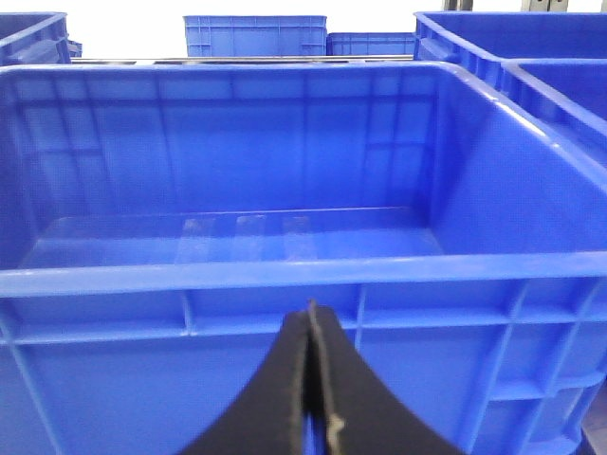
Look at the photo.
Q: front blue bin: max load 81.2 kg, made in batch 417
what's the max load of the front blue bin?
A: 81.2 kg
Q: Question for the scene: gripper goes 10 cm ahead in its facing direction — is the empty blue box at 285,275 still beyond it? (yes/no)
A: no
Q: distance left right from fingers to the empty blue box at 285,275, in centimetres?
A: left by 0.8
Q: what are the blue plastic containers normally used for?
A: storing and carrying things
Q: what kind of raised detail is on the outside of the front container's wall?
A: ribs running up and across
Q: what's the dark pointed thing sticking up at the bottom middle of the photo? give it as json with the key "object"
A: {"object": "robot gripper"}
